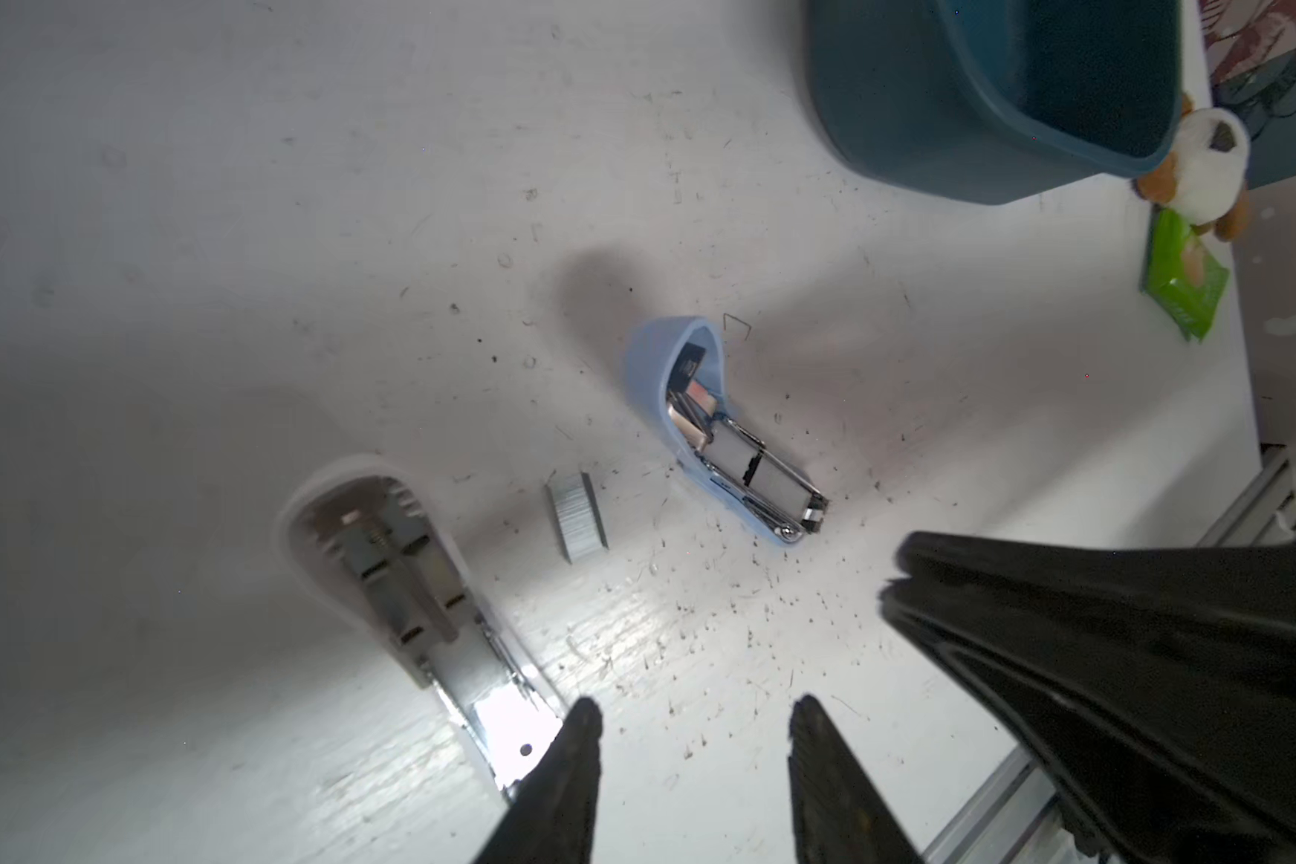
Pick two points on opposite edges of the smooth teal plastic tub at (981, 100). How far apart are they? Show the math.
True size: about 15.6 cm
Edges: (813, 102), (1179, 102)
Size in pixels = 1179 - 813 = 366 px
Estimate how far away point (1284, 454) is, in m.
0.451
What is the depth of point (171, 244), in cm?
11.6
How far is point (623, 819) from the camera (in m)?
0.166
